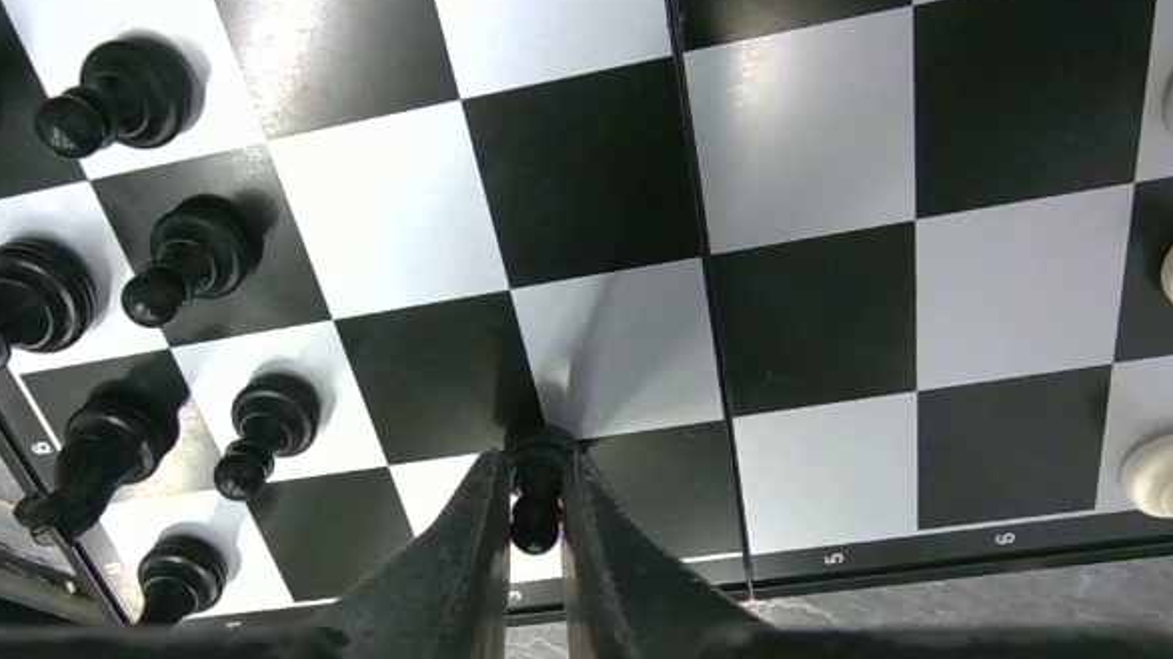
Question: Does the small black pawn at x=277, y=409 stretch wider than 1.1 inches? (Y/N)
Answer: N

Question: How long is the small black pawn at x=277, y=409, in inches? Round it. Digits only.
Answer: 1

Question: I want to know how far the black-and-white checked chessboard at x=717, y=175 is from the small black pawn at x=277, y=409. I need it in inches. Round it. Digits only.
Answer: 3

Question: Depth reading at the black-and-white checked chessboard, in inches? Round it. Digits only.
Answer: 5

